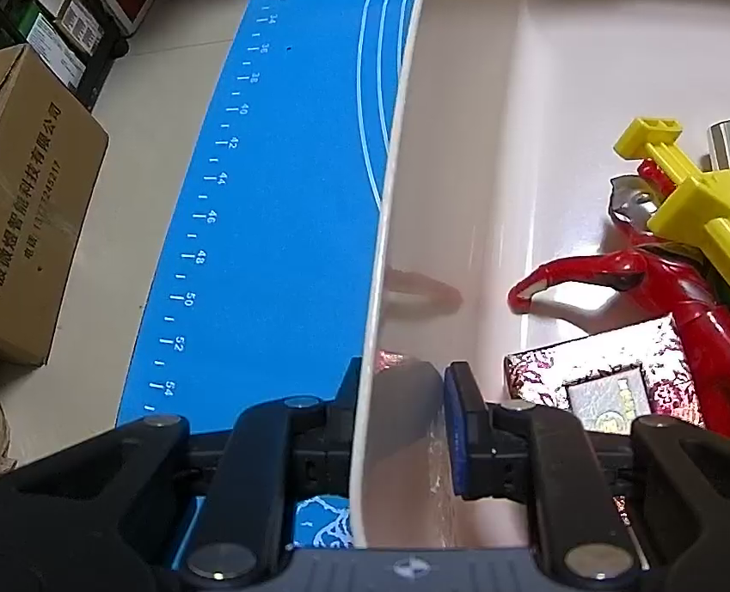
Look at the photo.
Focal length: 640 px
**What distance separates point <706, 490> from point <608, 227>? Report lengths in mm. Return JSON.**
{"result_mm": 171}

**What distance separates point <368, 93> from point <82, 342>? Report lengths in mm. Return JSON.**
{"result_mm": 660}

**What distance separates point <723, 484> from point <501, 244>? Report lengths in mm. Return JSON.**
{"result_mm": 156}

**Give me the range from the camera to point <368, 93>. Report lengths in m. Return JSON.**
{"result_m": 0.277}

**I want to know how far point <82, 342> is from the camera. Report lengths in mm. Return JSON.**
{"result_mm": 796}

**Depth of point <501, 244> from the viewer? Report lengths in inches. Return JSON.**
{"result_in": 8.8}

